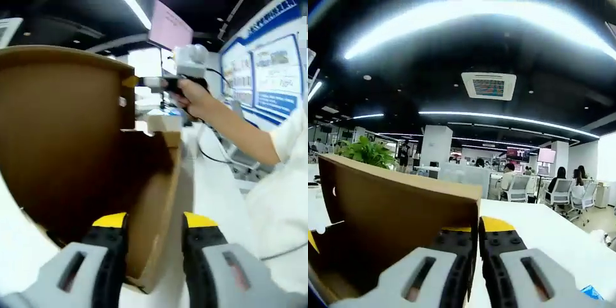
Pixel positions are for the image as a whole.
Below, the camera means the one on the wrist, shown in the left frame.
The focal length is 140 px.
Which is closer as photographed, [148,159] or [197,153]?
[148,159]

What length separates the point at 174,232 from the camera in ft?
0.575

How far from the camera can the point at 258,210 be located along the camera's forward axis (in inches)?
7.56

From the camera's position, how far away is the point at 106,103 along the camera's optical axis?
0.725 feet

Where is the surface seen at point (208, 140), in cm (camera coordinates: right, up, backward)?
(22.4, 5.7, -52.6)

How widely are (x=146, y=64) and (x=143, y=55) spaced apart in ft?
1.267

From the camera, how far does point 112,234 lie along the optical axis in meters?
0.073

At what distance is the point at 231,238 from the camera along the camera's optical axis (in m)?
0.148

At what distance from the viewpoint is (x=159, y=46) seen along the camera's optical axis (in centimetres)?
66.7

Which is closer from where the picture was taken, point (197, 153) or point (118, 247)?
point (118, 247)

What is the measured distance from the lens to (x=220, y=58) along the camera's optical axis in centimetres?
327.7

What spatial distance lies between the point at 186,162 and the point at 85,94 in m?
0.300

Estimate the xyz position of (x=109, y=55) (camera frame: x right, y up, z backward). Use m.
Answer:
(-1.627, 3.721, -3.850)

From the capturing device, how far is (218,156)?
391 mm

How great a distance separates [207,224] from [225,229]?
130mm

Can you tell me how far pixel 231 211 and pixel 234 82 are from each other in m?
3.721

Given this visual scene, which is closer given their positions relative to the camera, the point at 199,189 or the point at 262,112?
the point at 199,189

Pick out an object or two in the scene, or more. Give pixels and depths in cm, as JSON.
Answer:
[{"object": "small white box", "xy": [162, 120], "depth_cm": 34.5}, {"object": "brown cardboard shoe box", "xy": [155, 205], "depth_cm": 22.2}]
